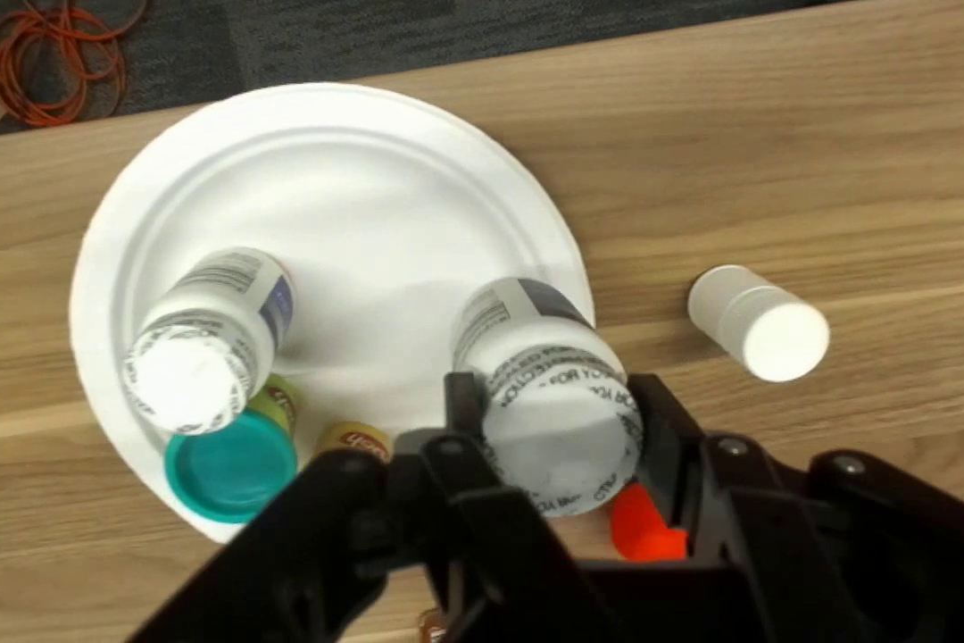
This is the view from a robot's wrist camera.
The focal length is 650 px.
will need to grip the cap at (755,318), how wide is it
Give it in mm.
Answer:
32 mm
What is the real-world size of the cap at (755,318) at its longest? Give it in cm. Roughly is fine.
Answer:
6 cm
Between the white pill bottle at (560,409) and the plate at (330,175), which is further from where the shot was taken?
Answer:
the plate
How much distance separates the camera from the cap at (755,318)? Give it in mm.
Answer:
246 mm
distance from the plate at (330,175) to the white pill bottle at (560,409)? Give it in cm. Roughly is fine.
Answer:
15 cm
